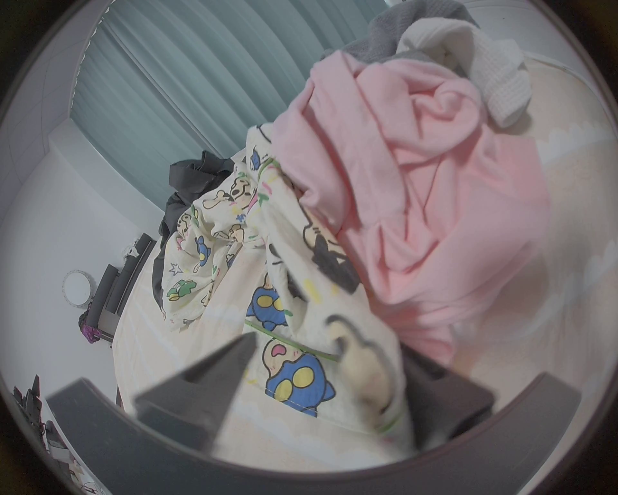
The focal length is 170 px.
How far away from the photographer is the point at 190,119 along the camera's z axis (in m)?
1.011

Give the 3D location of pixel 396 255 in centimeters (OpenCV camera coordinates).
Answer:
(3.5, 0.3, 6.1)

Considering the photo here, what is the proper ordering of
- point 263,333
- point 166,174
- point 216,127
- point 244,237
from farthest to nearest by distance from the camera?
point 166,174 > point 216,127 > point 244,237 > point 263,333

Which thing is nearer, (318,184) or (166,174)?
(318,184)

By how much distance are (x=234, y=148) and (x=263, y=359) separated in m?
1.654

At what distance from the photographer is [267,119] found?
1.070 metres

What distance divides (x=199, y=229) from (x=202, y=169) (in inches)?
5.88

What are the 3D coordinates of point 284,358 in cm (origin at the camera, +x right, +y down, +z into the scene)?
(-1.7, 7.5, 10.0)

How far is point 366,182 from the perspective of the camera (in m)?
0.065

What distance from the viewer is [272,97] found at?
928 mm

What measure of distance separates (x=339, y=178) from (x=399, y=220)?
0.104 feet

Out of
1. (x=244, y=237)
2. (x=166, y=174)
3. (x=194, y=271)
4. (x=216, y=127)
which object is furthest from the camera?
(x=166, y=174)

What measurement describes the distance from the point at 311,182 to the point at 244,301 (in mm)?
134

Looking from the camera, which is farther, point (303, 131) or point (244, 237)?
point (244, 237)

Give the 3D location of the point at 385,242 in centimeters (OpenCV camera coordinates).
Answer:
(3.1, -0.2, 6.4)

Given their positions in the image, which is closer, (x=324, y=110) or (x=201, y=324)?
(x=324, y=110)

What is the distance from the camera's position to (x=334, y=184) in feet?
0.233

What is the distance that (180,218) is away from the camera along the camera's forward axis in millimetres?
224

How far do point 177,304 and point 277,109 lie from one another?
137.2cm

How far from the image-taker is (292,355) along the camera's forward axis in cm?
10.0

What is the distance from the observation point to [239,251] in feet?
0.695

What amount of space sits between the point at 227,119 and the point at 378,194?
157.8 cm

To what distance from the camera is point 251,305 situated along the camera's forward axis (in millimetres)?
128
